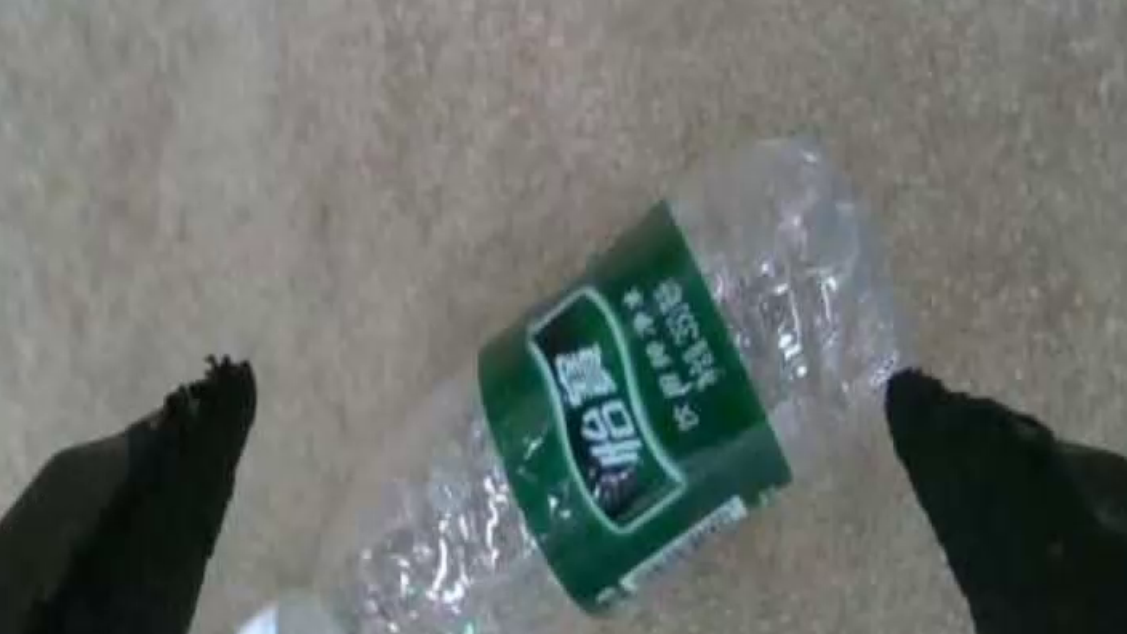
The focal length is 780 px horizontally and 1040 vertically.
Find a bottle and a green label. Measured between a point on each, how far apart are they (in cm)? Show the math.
Bottle: pixel (687, 381), depth ~ 17.1 cm
Green label: pixel (634, 437), depth ~ 17.4 cm
Gap in the image plane ~ 1.5 cm
Depth gap = 17.4 - 17.1 = 0.3 cm
Straight-line distance = sqrt(gap in the image plane**2 + depth gap**2) = sqrt(1.5**2 + 0.3**2) = 1.5 cm
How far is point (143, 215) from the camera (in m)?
0.252
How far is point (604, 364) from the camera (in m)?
0.176
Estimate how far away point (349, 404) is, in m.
0.250
